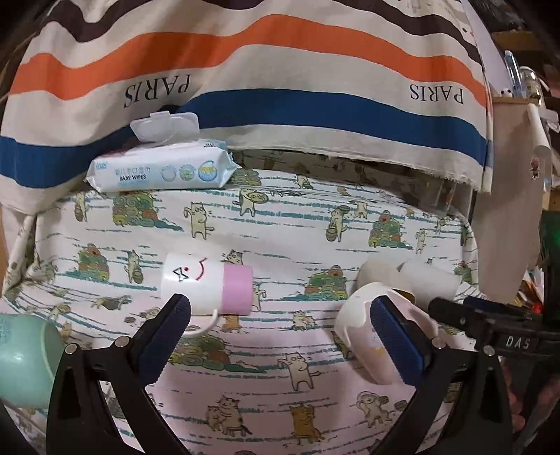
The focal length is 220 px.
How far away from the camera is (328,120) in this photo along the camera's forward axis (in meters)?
0.304

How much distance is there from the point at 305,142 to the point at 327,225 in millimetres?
140

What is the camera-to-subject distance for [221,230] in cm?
27.8

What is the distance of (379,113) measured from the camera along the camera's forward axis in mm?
298

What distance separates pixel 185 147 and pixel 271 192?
0.128m

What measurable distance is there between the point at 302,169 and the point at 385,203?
0.588 feet

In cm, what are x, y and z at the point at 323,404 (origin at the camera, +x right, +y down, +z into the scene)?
(4.1, 15.4, 14.7)

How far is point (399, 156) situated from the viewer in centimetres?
34.0

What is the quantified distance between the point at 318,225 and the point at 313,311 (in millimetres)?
124

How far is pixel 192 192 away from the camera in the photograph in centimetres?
25.7

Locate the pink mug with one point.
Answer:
(364, 326)

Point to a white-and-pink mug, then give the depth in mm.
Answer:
[209,287], 224 mm

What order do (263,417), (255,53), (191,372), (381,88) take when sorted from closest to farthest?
(263,417), (191,372), (255,53), (381,88)

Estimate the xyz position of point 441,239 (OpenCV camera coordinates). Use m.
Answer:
(0.354, 0.012, 0.372)

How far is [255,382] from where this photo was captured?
0.550 ft

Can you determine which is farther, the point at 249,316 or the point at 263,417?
the point at 249,316

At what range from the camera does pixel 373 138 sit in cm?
31.8

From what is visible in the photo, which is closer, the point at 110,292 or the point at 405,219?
the point at 110,292

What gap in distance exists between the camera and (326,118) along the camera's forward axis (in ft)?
0.997
